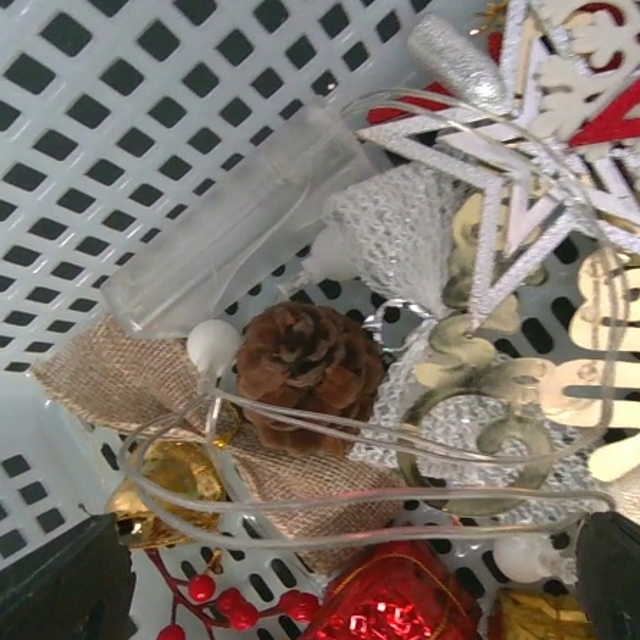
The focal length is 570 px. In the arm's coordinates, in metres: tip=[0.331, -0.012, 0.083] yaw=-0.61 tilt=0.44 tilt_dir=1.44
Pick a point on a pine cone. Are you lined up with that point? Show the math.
Pine cone: pixel (307, 358)
Going straight down, the gripper lands at: (397, 459)
Offset right in the picture ~ -0.019 m
Offset up in the picture ~ 0.028 m
Picture right, in the arm's axes = (cos(yaw), sin(yaw)) = (cos(-0.61), sin(-0.61)) = (0.820, -0.573)
Picture up, in the arm's axes = (-sin(yaw), cos(yaw)) = (0.573, 0.820)
Move = offset right * picture right + offset up * picture up = -0.019 * (0.820, -0.573) + 0.028 * (0.573, 0.820) = (0.000, 0.034) m
Target = tip + move = (0.331, -0.012) + (0.000, 0.034) = (0.331, 0.022) m
Length of the move = sqrt(0.000**2 + 0.034**2) = 0.034 m
Lined up (within 0.02 m)? 0.034 >= 0.02, so no
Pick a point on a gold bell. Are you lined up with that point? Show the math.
Gold bell: pixel (181, 468)
Going straight down, the gripper lands at: (397, 459)
Offset right in the picture ~ -0.068 m
Offset up in the picture ~ -0.008 m
Picture right, in the arm's axes = (cos(yaw), sin(yaw)) = (cos(-0.61), sin(-0.61)) = (0.820, -0.573)
Picture up, in the arm's axes = (-sin(yaw), cos(yaw)) = (0.573, 0.820)
Move = offset right * picture right + offset up * picture up = -0.068 * (0.820, -0.573) + (-0.008) * (0.573, 0.820) = (-0.060, 0.032) m
Target = tip + move = (0.331, -0.012) + (-0.060, 0.032) = (0.271, 0.020) m
Length of the move = sqrt((-0.060)**2 + 0.032**2) = 0.068 m
Lined up (within 0.02 m)? 0.068 >= 0.02, so no
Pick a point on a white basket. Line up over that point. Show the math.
White basket: pixel (58, 130)
Going straight down, the gripper lands at: (397, 459)
Offset right in the picture ~ -0.064 m
Offset up in the picture ~ 0.078 m
Picture right, in the arm's axes = (cos(yaw), sin(yaw)) = (cos(-0.61), sin(-0.61)) = (0.820, -0.573)
Picture up, in the arm's axes = (-sin(yaw), cos(yaw)) = (0.573, 0.820)
Move = offset right * picture right + offset up * picture up = -0.064 * (0.820, -0.573) + 0.078 * (0.573, 0.820) = (-0.008, 0.101) m
Target = tip + move = (0.331, -0.012) + (-0.008, 0.101) = (0.323, 0.089) m
Length of the move = sqrt((-0.008)**2 + 0.101**2) = 0.101 m
Lined up before moving (within 0.02 m)? 0.101 >= 0.02, so no
